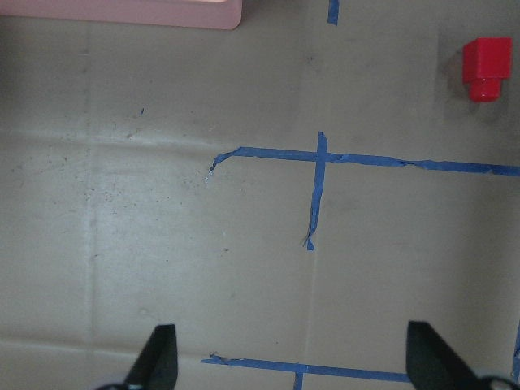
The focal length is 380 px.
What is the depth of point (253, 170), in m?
0.407
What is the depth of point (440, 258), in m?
0.410
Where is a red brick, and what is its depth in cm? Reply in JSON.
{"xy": [487, 65], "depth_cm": 35.1}
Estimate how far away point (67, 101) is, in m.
0.407
